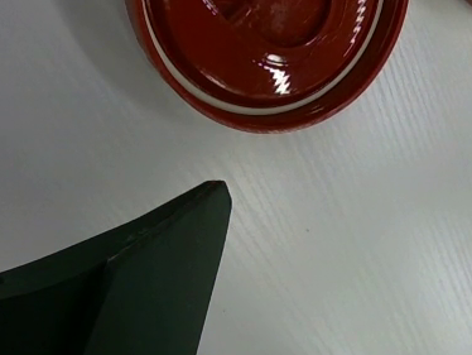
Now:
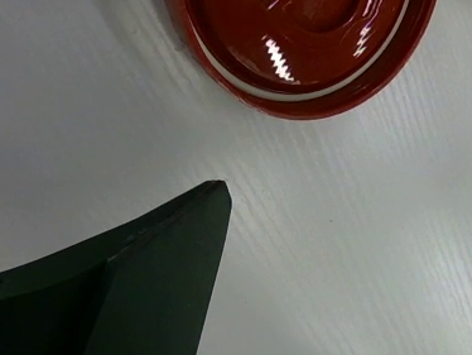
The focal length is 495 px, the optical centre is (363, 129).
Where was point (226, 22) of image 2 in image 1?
[192, 40]
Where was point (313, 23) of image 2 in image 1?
[282, 38]
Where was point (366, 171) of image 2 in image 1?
[343, 181]
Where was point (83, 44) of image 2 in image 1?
[56, 65]
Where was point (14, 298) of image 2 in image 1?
on the gripper
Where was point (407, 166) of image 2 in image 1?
[385, 175]
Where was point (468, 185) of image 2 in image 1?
[449, 192]
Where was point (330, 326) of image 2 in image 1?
[311, 334]
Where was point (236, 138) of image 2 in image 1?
[211, 151]
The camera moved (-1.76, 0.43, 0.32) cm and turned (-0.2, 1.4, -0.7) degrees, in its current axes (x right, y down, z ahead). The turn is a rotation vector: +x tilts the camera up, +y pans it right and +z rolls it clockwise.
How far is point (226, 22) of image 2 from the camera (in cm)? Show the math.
In image 1: (192, 40)
Lens distortion: small
Without the rotation = (192, 40) rotated by (0.2, -1.4, 0.7) degrees = (179, 35)
Disparity in x = 179 - 226 = -47 px
Pixels from centre = 179 - 363 = -184 px
Depth = (focal length * move right - pixels from centre * move ahead) / disparity = (495 * (-1.76) - (-184) * 0.32) / (-47) = (-871.2 - (-58.88)) / (-47) = -812.32 / (-47) = 17.3 cm
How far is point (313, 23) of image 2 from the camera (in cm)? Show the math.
In image 1: (282, 38)
Lens distortion: small
Without the rotation = (282, 38) rotated by (0.2, -1.4, 0.7) degrees = (271, 35)
Disparity in x = 271 - 313 = -42 px
Pixels from centre = 271 - 363 = -92 px
Depth = (focal length * move right - pixels from centre * move ahead) / disparity = (495 * (-1.76) - (-92) * 0.32) / (-42) = (-871.2 - (-29.44)) / (-42) = -841.76 / (-42) = 20.0 cm
